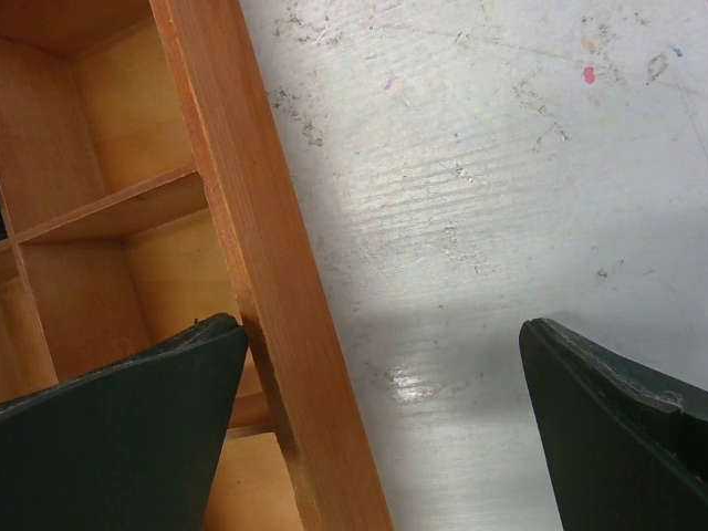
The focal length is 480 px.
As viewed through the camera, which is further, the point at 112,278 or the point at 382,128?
the point at 112,278

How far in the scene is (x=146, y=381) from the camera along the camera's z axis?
0.094 metres

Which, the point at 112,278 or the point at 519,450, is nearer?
the point at 519,450

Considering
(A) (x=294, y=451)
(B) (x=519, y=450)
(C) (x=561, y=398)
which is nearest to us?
(C) (x=561, y=398)

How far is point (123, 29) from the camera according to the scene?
208 millimetres

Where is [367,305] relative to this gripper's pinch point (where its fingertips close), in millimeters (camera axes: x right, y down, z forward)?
(-3, -3, 36)

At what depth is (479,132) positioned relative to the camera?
16.5 centimetres

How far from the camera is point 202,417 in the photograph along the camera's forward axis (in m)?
0.120

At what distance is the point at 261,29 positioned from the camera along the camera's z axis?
0.192 metres

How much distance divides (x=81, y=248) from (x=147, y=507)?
13.6 centimetres

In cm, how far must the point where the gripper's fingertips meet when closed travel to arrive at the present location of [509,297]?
5.0

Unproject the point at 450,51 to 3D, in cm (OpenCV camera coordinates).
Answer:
(3.4, -7.6, 16.7)

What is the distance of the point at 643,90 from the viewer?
0.146 metres

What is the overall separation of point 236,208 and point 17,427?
0.307 ft

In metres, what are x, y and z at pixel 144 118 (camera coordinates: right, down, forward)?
(-0.089, -0.062, 0.211)

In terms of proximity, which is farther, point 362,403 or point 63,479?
point 362,403

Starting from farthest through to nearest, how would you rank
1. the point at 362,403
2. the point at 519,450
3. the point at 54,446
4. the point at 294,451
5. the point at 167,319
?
the point at 167,319 → the point at 362,403 → the point at 519,450 → the point at 294,451 → the point at 54,446

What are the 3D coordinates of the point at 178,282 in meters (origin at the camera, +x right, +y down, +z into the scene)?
(-0.074, 0.007, 0.211)

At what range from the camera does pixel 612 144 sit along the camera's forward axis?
0.151 metres

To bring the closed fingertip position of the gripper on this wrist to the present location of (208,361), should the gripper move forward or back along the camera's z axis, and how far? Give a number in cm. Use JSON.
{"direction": "back", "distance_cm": 2.6}

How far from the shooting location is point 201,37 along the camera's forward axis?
0.161m

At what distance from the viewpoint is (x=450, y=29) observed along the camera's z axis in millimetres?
166

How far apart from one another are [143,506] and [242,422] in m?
0.067

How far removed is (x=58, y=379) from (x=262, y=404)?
72 millimetres

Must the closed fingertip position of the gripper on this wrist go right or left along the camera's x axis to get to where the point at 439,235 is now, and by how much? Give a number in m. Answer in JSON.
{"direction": "right", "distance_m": 0.023}

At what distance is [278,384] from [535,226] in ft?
0.326

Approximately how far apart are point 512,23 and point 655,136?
0.061m
